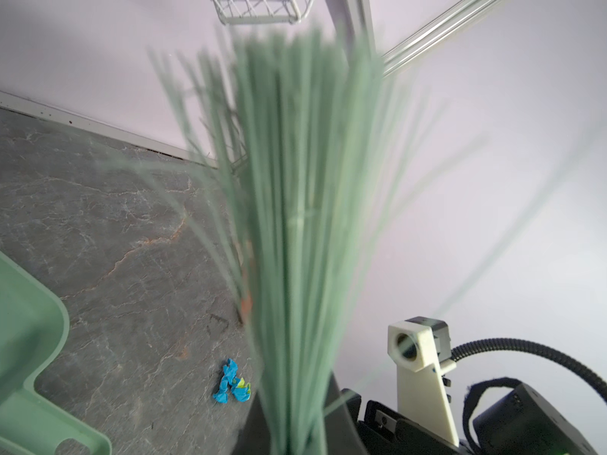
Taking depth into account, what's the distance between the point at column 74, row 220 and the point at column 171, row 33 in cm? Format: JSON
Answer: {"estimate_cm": 24.8}
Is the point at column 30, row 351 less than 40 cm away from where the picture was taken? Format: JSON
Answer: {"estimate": true}
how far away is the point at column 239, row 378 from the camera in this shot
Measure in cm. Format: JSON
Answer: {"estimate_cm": 38.4}
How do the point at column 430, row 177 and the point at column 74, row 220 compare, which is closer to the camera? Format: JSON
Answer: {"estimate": "point at column 74, row 220"}
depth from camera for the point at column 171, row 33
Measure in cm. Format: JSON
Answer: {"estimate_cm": 31.8}
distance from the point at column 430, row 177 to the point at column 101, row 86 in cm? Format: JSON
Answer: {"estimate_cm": 60.9}
